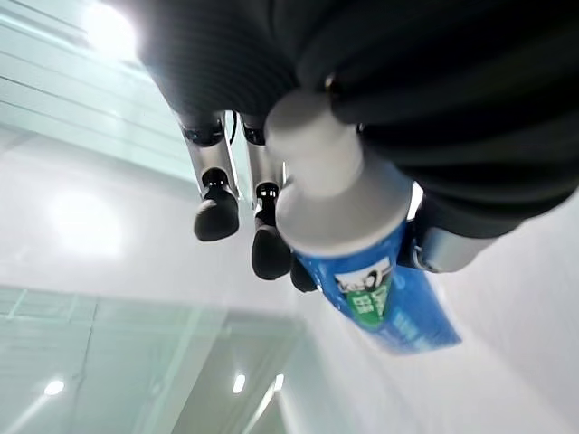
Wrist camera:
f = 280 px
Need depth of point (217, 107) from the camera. 8.5 centimetres
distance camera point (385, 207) 8.2 centimetres
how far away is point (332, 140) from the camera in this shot 6.7 centimetres
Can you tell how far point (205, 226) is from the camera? 14.4 centimetres
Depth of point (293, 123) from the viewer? 6.5 centimetres
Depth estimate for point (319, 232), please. 8.8 centimetres
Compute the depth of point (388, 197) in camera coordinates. 8.1 centimetres
